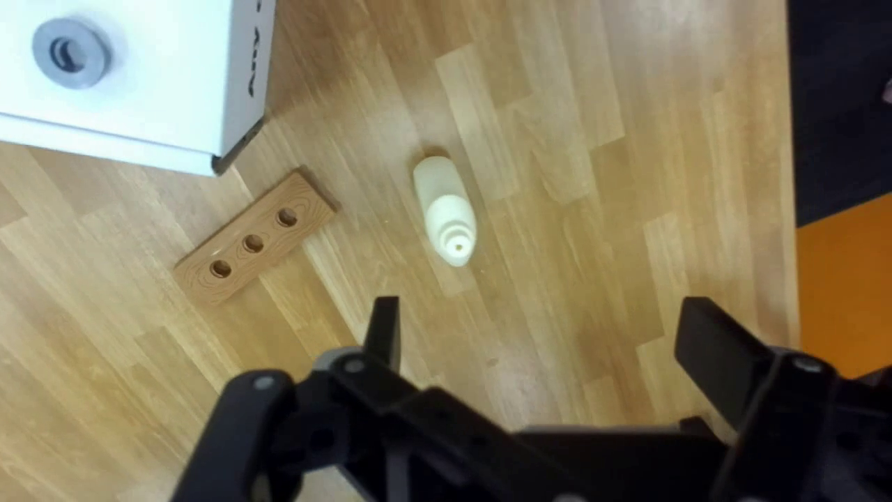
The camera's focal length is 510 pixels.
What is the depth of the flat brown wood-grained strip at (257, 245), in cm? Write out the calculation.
Physical span ≈ 4.1 cm
Endpoints: (235, 218), (273, 265)
Apparent span = √((273 − 235)² + (265 − 218)²) = 60 px
Depth = focal length × physical span ÷ apparent span = 510 × 4.1 ÷ 60 = 34.9 cm
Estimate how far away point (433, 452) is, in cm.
8.4
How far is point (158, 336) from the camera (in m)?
0.38
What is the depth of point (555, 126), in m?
0.34
